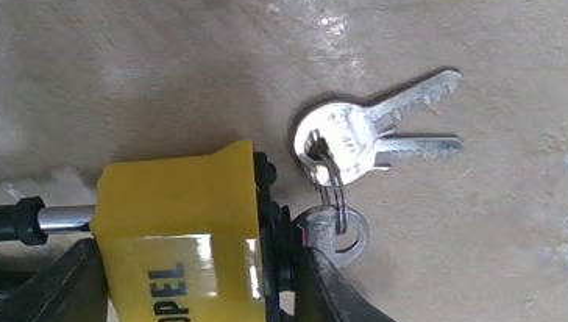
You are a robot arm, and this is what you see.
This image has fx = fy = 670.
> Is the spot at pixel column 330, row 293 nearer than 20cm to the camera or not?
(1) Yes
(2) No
1
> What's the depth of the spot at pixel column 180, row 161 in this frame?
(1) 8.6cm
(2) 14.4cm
2
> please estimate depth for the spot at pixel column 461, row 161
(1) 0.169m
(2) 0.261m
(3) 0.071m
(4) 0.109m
1
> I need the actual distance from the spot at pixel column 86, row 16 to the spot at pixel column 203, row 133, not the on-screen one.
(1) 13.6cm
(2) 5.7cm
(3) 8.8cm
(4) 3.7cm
4
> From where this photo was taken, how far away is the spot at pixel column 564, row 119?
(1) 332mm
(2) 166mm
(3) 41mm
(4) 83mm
2
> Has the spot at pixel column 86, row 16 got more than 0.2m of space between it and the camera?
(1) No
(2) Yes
1
